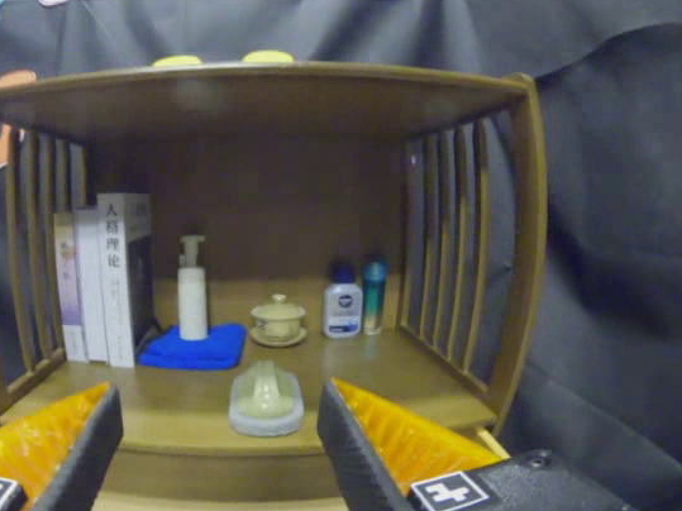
How far is the small lidded tea cup seen at (279,321) located from the spot at (77,79) in centimetres? If something is missing from the image, reply "NOT_FOUND".

45.9 centimeters.

The spot at (381,220) vs the spot at (49,490): is the first one farther from the camera?

Yes.

how far apart the spot at (93,90) and the spot at (38,95)
Give it in centimetres.

5.4 centimeters.

Where in the image do you see a folded blue cloth, and how far from the camera (in centimetres)? If something is missing from the image, reply "NOT_FOUND".

(194,348), 54.1 centimeters

